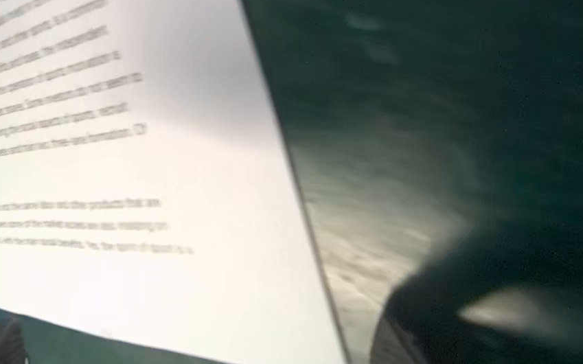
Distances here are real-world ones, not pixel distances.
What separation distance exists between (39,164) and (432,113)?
11.6 centimetres

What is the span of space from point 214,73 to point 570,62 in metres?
0.06

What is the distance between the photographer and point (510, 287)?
0.09m

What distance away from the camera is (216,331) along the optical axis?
0.422 ft

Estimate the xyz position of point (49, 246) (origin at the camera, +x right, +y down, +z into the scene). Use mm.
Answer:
(-83, 21, 152)

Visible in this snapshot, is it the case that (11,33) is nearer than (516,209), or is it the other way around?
(516,209)

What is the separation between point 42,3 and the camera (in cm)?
10.6

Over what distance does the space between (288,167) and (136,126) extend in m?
0.04

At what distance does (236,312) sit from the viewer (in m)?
0.12

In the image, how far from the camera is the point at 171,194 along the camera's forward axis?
11.5cm

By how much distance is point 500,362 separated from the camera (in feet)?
0.32

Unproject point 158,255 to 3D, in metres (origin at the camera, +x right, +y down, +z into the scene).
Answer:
(-0.037, 0.018, 0.127)

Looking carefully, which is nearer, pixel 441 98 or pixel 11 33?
pixel 441 98

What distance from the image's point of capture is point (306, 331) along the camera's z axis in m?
0.11

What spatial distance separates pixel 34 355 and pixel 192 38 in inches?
6.34

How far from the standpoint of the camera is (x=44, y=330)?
17.7 centimetres

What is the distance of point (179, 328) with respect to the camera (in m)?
0.14

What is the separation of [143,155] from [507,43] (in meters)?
0.08

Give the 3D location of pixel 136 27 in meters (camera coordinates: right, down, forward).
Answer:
(-0.035, -0.033, 0.097)

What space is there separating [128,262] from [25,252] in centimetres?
5.6

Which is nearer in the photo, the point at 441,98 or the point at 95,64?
the point at 441,98
